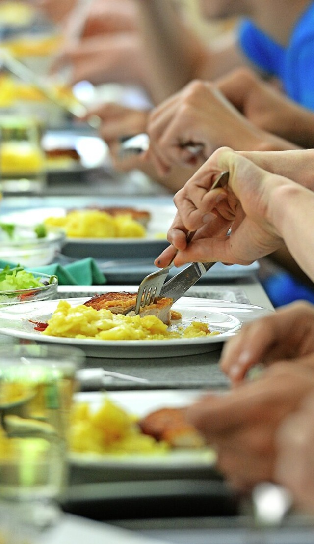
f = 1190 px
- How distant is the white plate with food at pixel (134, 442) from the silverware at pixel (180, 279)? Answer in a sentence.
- The Euclidean distance from the silverware at pixel (180, 279) to the white plate with food at pixel (134, 442) measures 47.1 centimetres.
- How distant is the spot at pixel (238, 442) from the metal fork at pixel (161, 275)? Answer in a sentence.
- The Euclidean distance from the metal fork at pixel (161, 275) to the spot at pixel (238, 442) measures 48.5 centimetres.
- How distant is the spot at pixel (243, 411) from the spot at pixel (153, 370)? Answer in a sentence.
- The Euclidean distance from the spot at pixel (153, 370) to the spot at pixel (243, 411) measures 30.4 centimetres.
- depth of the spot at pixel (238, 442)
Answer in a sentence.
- The z-distance from the camera to the spot at pixel (238, 442) is 85.6 centimetres.
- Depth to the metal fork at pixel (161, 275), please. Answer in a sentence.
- From the look of it, the metal fork at pixel (161, 275) is 132.3 centimetres from the camera.
